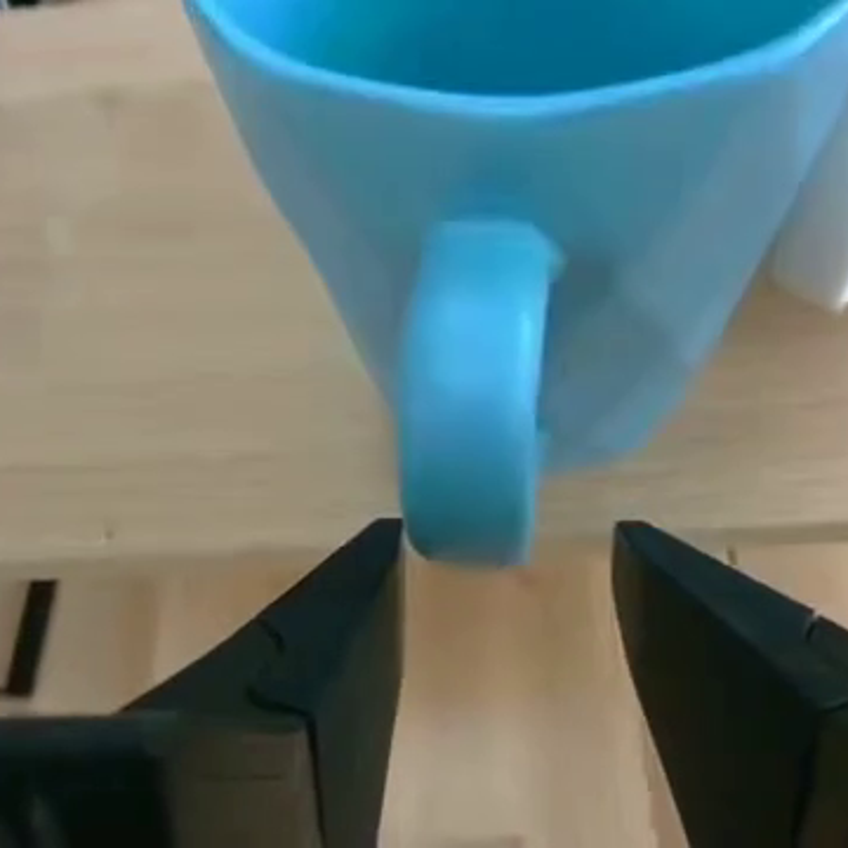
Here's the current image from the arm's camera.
sideways offset of the light blue mug at pixel (517, 175) from fingertips (cm; count right as positive):
-0.5
Wrist camera up/down from the gripper axis toward the light blue mug at pixel (517, 175):
up
